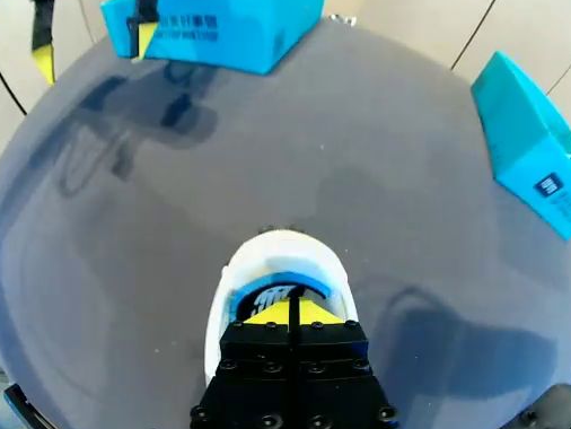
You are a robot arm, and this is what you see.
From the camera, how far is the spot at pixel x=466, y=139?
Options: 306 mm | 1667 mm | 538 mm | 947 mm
306 mm
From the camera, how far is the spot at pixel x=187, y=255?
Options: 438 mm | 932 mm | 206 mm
206 mm
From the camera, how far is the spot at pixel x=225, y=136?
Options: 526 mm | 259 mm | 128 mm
259 mm
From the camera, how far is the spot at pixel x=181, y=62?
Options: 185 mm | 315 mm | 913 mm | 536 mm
315 mm
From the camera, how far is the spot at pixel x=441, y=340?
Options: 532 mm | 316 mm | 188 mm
188 mm
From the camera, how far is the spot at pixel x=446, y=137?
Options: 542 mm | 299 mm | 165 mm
299 mm
